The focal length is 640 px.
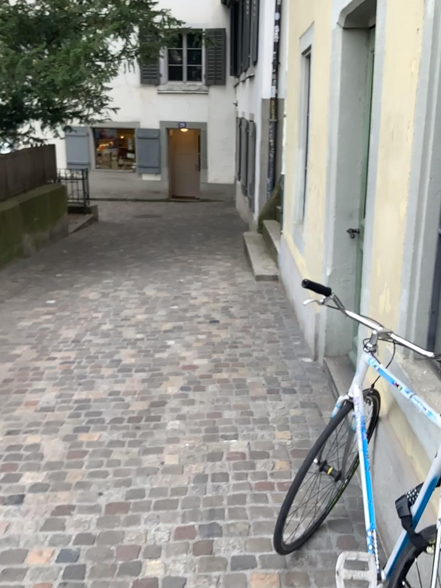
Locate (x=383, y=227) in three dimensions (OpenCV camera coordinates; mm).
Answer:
(677, -278, 2675)

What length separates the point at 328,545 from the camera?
7.81ft

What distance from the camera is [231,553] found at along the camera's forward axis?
7.79 feet

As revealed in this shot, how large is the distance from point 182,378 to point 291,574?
2.04 metres

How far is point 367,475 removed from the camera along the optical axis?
8.23ft

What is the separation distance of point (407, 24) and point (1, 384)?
323 cm

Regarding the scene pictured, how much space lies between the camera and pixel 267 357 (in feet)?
14.7

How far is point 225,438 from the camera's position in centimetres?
330

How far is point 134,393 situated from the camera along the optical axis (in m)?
3.96

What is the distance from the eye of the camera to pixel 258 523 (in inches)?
100

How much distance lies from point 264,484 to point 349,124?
2.16 meters

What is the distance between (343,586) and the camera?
192cm

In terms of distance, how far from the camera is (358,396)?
7.37 ft

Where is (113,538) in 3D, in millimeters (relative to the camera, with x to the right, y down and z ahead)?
(-412, 944, 2497)

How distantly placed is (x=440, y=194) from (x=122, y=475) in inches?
73.2

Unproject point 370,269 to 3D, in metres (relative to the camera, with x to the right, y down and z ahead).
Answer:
(0.64, -0.10, 2.75)
